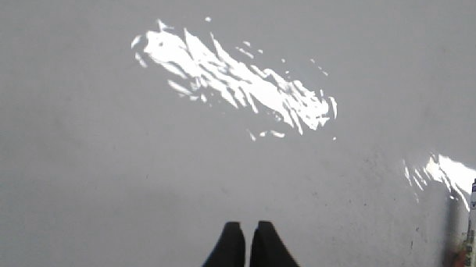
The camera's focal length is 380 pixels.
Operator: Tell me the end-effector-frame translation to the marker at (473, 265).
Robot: Right 149 millimeters, then down 95 millimeters, then forward 112 millimeters.
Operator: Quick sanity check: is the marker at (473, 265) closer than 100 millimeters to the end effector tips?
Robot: No.
